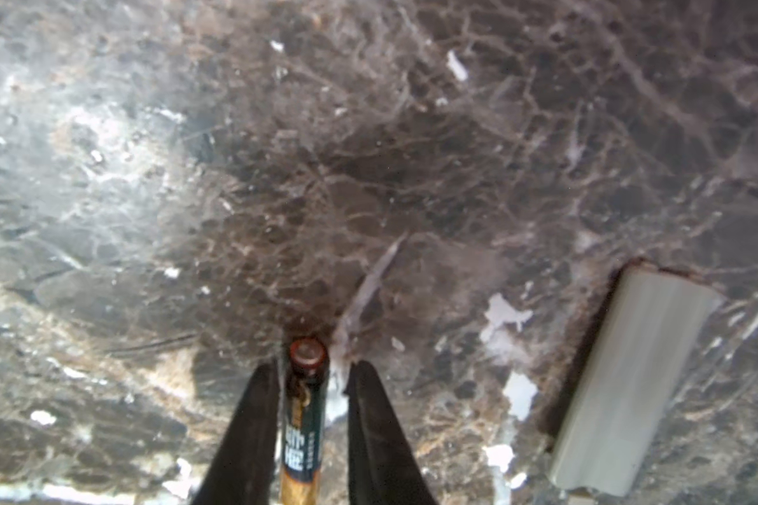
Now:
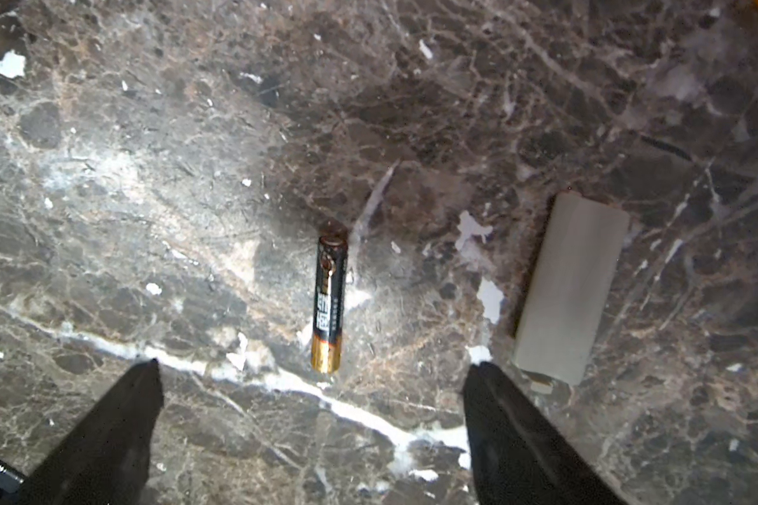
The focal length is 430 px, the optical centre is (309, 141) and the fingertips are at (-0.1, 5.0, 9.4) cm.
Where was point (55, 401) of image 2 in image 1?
out of view
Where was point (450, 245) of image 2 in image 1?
[474, 337]
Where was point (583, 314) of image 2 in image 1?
[642, 413]
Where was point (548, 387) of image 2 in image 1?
[589, 500]
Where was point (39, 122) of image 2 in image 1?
out of view
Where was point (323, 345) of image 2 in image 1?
[296, 486]
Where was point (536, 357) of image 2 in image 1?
[581, 472]
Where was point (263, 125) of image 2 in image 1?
[191, 189]
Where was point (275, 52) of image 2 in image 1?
[205, 72]
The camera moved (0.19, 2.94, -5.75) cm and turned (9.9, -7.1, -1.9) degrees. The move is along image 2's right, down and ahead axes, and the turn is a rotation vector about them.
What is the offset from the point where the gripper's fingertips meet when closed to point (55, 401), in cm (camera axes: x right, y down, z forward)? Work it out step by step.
In image 1: out of view, so can't triangulate
Depth by eye ~ 17.0 cm
Right of the camera ~ -10.1 cm
Down from the camera ~ 9.6 cm
Offset = (right, down, depth) - fingertips = (-10.1, 9.6, 17.0) - (-0.1, 5.0, 9.4) = (-10.0, 4.6, 7.6) cm
Would the fingertips close on that exact spot? no
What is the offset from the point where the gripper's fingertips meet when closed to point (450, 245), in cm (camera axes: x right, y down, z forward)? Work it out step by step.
In image 1: (474, 337)
Lens distortion: small
Without the rotation = (474, 337) rotated by (-9.9, 7.1, 1.9) degrees = (552, 459)
Disparity in y = 459 - 245 = 214 px
Pixels from centre = 459 - 141 = 318 px
Depth = (focal length * move down - pixels from centre * move ahead) / disparity = (430 * 2.94 - 318 * (-5.75)) / 214 = (1264.2 - (-1828.5)) / 214 = 3092.7 / 214 = 14.5 cm
Right of the camera ~ 4.7 cm
Down from the camera ~ 3.3 cm
Offset = (right, down, depth) - fingertips = (4.7, 3.3, 14.5) - (-0.1, 5.0, 9.4) = (4.8, -1.7, 5.1) cm
Would the fingertips close on that exact spot? no
